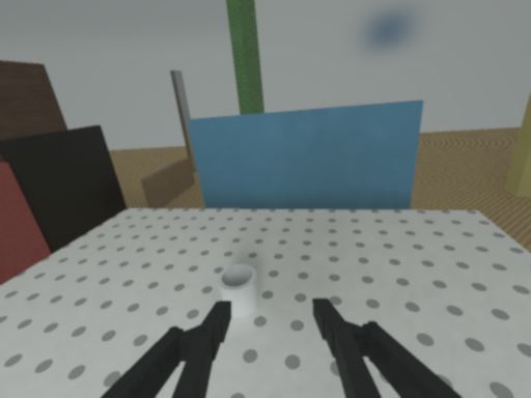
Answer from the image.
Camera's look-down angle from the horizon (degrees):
22
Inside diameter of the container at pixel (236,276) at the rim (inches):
1.0
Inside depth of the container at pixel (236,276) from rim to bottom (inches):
1.0
